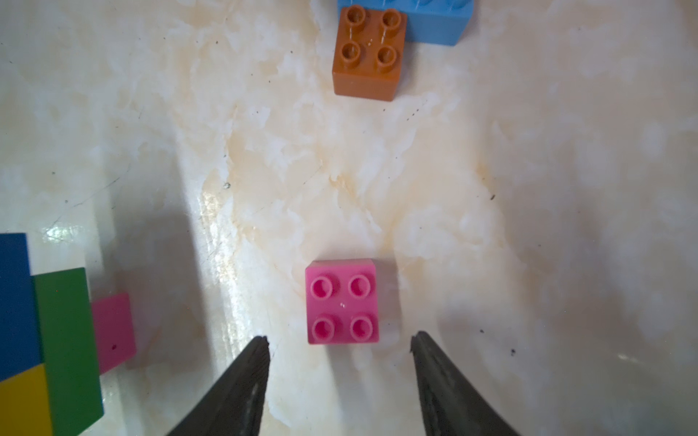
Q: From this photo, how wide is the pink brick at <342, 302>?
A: about 1.3 inches
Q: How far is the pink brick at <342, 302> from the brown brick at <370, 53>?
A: about 4.3 inches
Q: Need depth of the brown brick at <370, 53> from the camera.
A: about 4.6 inches
